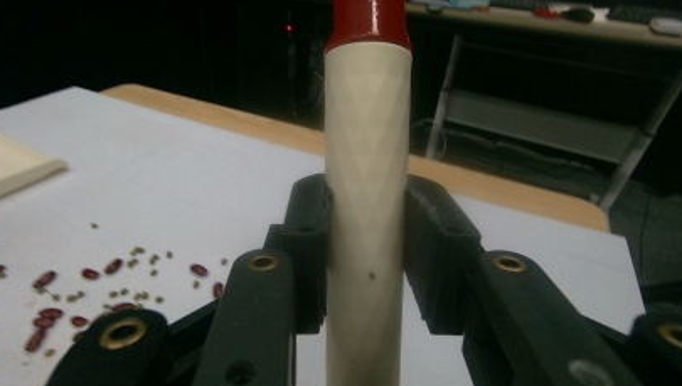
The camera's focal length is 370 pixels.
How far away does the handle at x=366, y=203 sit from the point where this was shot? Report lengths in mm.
Somewhere near 91 millimeters.
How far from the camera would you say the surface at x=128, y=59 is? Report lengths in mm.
The depth is 1212 millimeters.
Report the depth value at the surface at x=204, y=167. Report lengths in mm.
424 millimeters or so.
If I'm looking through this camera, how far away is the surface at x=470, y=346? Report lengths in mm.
The camera is 75 millimeters from the surface at x=470, y=346.
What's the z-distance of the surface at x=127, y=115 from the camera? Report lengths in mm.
It's about 525 millimeters away.
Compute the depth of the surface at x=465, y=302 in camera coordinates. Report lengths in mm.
Looks like 77 millimeters.
